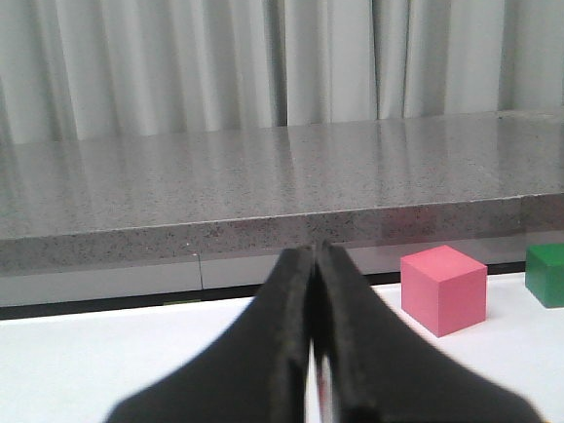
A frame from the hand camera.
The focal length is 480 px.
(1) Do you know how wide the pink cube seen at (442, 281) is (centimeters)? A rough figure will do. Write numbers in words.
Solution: Eight centimetres
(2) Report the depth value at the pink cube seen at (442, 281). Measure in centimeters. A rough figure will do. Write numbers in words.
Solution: Forty-five centimetres
